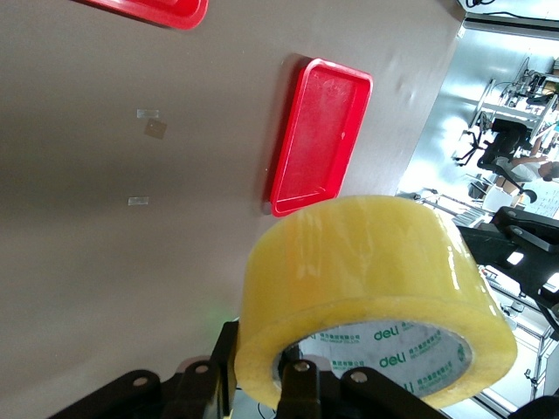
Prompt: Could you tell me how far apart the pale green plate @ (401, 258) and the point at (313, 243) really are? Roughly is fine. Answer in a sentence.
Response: No pale green plate in view, so I can't say.

Prompt: Find any tape. Give the pixel, then the depth in centimeters.
Response: (376, 253), 11 centimeters

Prompt: Could you tell me how far apart the point at (308, 208) and the point at (214, 143) really are? Roughly is fine. Tell me briefly.
Response: Roughly 47 centimeters.

